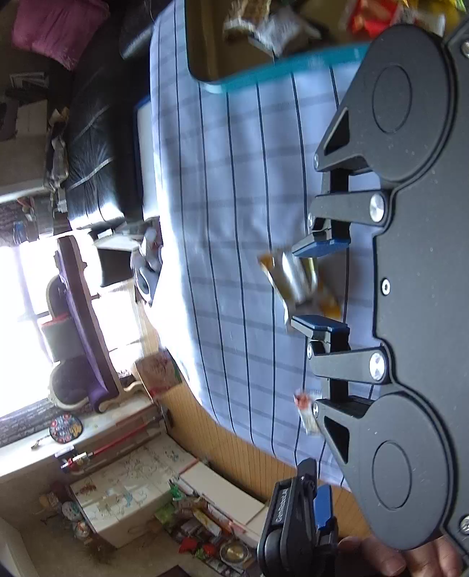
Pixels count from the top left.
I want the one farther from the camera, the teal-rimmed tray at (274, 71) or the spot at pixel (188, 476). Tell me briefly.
The spot at pixel (188, 476) is the more distant one.
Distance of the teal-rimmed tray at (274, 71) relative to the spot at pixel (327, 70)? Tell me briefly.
They're about 42 millimetres apart.
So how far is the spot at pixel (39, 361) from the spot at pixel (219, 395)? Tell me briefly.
roughly 2736 millimetres
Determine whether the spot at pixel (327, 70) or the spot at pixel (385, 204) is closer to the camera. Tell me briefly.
The spot at pixel (385, 204), I think.
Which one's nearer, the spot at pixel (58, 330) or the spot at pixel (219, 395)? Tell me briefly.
The spot at pixel (219, 395) sits closer.
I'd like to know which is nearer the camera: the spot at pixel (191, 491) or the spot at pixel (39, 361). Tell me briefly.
That's the spot at pixel (191, 491).
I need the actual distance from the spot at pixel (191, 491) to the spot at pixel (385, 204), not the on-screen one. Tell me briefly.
I'd say 2357 millimetres.
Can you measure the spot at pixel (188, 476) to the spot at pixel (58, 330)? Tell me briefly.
Approximately 1744 millimetres.
